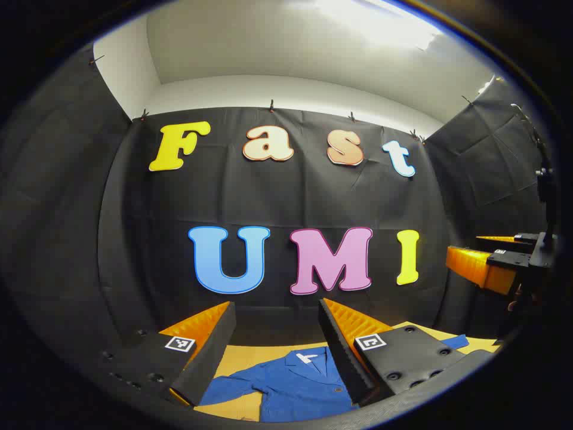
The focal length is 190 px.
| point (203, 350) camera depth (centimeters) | 6.4 |
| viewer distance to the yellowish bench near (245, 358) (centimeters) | 53.7 |
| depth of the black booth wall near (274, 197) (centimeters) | 78.5 |
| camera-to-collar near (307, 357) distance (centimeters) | 55.6 |
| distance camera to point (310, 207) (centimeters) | 79.3 |
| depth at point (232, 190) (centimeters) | 75.9 |
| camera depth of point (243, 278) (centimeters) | 69.3 |
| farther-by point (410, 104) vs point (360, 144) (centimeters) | 92.7 |
